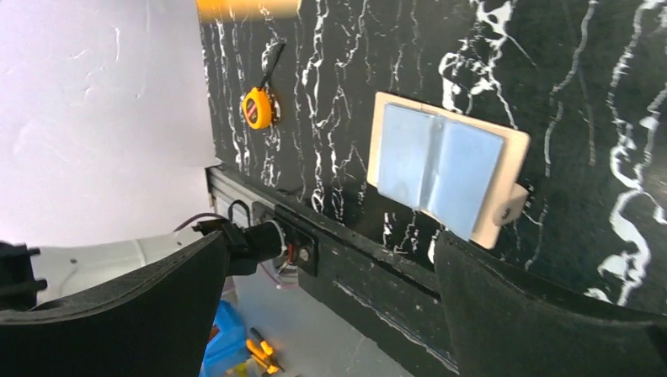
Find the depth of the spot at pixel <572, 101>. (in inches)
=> About 9.7 in.
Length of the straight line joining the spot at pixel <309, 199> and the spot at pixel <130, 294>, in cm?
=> About 45.7 cm.
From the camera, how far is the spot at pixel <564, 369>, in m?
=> About 0.064 m.
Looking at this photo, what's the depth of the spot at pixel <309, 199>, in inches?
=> About 21.2 in.
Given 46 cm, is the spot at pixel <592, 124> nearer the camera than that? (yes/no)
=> Yes.
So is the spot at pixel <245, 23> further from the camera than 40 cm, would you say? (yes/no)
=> Yes.
